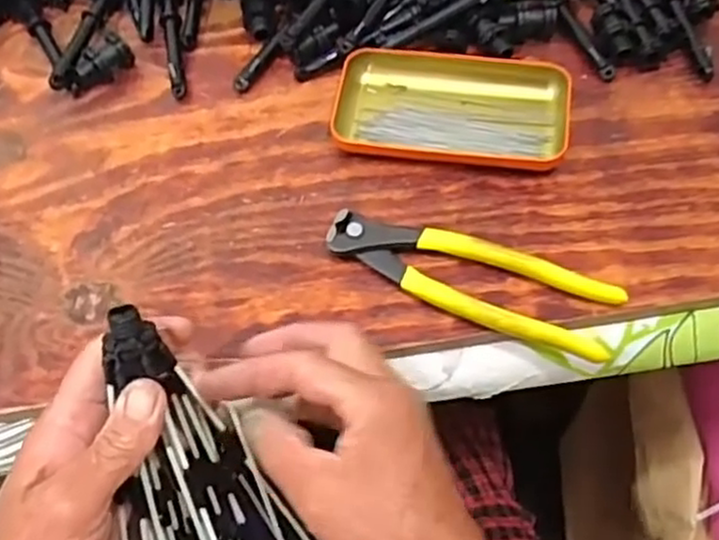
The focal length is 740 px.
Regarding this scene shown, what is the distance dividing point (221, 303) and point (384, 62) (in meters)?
0.194

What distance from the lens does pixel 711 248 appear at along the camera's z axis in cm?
41.9

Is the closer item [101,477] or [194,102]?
[101,477]

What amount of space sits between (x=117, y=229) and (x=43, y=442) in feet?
0.546

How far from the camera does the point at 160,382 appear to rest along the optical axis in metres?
0.337

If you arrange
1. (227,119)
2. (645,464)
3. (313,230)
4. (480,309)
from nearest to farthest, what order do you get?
(480,309), (313,230), (227,119), (645,464)

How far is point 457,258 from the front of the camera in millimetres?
424

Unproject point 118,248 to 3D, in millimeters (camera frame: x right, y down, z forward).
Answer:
(-144, -13, 449)

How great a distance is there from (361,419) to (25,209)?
0.920 ft

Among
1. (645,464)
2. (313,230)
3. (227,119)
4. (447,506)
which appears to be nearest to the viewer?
(447,506)

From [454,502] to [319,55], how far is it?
31.9 cm

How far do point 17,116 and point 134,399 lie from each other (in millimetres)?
272

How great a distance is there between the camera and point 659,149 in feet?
1.487

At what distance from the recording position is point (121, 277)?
0.439 m

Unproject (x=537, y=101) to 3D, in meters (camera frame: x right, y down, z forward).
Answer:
(0.116, -0.110, 0.474)

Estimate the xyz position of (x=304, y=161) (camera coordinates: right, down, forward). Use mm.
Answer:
(-34, -69, 469)

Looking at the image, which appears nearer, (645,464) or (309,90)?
(309,90)

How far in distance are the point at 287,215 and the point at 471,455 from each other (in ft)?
0.905

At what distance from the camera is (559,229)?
17.12 inches

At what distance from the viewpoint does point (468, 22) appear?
1.615ft

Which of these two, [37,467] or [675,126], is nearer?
[37,467]

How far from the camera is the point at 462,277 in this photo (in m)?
0.421

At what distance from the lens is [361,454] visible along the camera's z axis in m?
0.302
